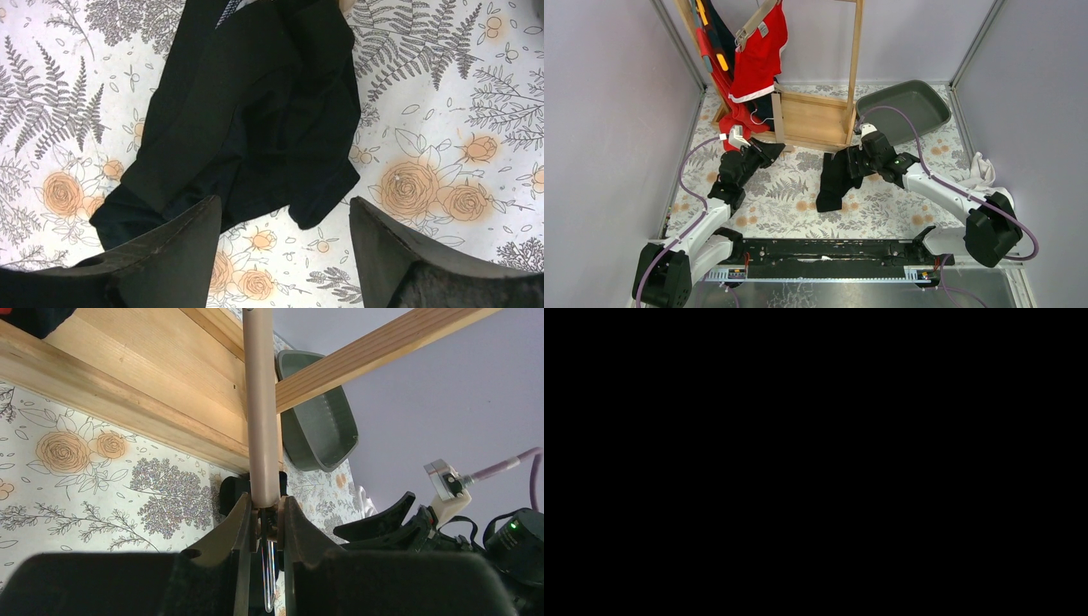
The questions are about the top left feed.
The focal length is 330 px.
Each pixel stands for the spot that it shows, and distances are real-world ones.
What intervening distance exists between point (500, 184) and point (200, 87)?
21.3 cm

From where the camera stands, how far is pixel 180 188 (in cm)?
23.2

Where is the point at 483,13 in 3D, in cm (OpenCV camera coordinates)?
(14.1, -9.3, 21.0)

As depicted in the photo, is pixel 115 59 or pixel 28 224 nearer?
pixel 115 59

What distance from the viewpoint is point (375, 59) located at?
0.23 meters

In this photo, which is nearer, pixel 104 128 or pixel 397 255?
pixel 397 255

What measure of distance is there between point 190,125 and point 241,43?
67mm

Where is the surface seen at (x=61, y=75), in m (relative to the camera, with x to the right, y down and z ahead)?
(-0.176, -0.066, 0.279)

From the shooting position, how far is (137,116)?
268 millimetres

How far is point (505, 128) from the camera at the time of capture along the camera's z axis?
21.4 centimetres

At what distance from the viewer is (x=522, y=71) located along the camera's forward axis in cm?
20.9

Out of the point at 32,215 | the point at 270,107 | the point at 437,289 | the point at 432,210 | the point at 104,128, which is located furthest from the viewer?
the point at 32,215

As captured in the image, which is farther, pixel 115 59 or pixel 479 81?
pixel 115 59

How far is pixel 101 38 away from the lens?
0.879ft

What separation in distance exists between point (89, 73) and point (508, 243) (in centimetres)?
34.9

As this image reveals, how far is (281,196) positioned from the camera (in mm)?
243

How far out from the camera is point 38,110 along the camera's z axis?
0.29 meters

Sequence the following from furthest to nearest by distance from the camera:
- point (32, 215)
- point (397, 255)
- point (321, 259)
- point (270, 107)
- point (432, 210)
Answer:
point (32, 215), point (321, 259), point (432, 210), point (270, 107), point (397, 255)

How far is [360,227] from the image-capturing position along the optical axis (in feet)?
0.41

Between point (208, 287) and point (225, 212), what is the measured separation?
12.3cm

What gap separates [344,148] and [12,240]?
0.32 meters

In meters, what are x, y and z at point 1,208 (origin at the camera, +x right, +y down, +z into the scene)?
(-0.250, 0.050, 0.306)

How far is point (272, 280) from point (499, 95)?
8.47 inches
